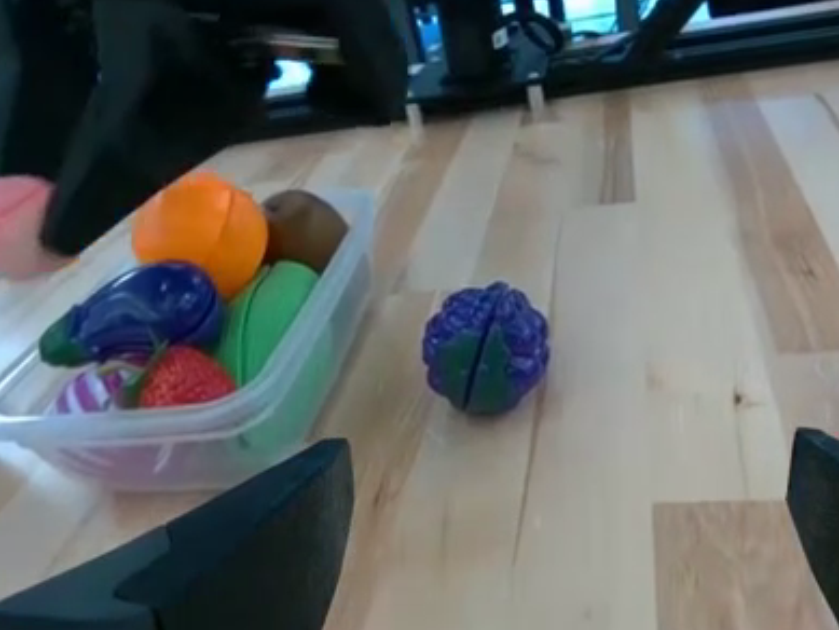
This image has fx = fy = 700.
The tupperware has a depth from the camera of 24.7 cm.
The forward distance from the fingertips along the gripper's pointing direction to the red strawberry at x=184, y=378 is 12.4 cm.
With respect to the fingers, the orange ball is located on the left.
In the photo, the red strawberry at x=184, y=378 is found to the left of the gripper.
Projected onto the approach axis, the distance from the fingertips to the orange ball comes to 18.1 cm.
Relative to my fingers, the tupperware is on my left.
